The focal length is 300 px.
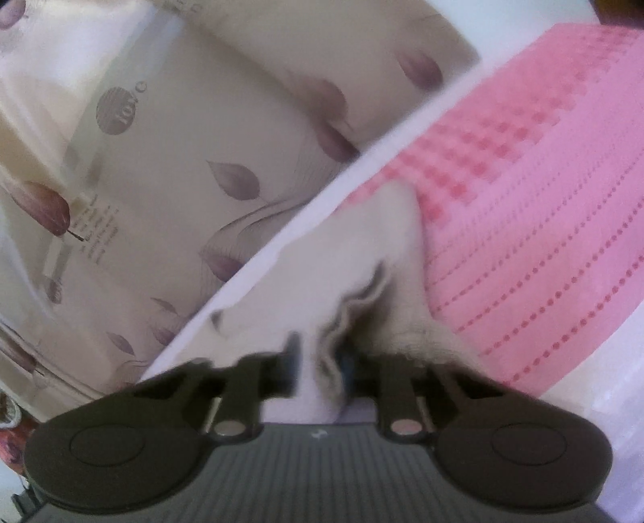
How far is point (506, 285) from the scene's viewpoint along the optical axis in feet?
0.412

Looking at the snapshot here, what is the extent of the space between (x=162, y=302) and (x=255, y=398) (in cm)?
56.1

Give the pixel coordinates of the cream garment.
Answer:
(363,256)

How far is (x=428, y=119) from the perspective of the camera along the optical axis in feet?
0.972

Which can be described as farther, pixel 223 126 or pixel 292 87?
pixel 223 126

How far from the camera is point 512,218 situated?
5.70 inches

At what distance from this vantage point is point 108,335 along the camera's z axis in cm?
58.6

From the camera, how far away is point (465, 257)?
0.154 m

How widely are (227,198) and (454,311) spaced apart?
39.8cm

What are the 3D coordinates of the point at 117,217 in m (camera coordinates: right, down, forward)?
(-0.350, -0.090, 0.423)

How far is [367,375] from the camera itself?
8.3 cm

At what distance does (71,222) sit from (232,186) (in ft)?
0.952

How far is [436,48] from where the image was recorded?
32.1cm

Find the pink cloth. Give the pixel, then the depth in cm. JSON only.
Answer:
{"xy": [543, 208], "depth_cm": 13.0}

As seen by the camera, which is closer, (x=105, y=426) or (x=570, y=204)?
(x=105, y=426)

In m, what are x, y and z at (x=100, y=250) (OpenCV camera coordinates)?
(-0.380, -0.032, 0.412)

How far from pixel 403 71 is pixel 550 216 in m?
0.326

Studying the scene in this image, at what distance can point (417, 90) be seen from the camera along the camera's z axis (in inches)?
14.00
